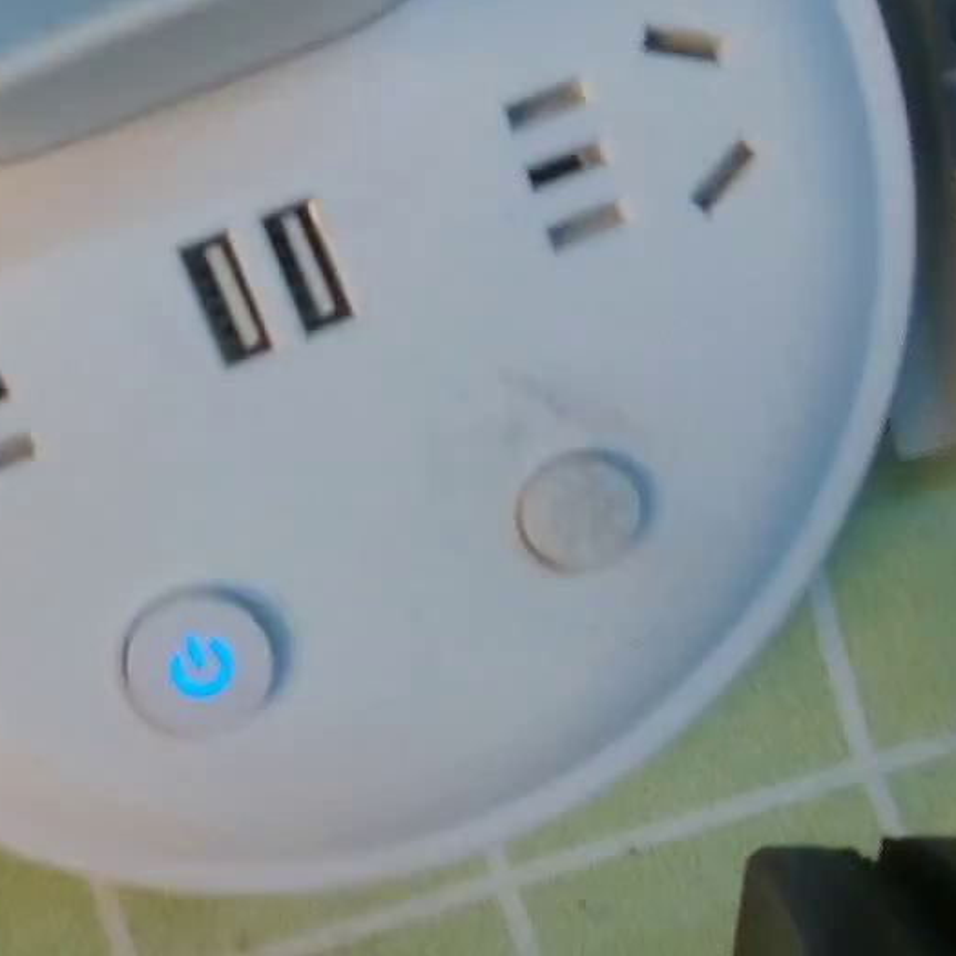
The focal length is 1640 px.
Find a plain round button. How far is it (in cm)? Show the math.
Pixel: (582, 511)
Edge pixels: (515, 511), (648, 511)
Apparent span = 648 - 515 = 133 px
Real span: about 1.4 cm
Depth = focal length * real span / apparent span = 1640 * 1.4 / 133 = 17.3 cm
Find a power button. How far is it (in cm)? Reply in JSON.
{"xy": [201, 665], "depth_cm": 16.9}
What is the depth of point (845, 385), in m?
0.174
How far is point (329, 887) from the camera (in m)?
0.185
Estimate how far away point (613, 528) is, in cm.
17.1
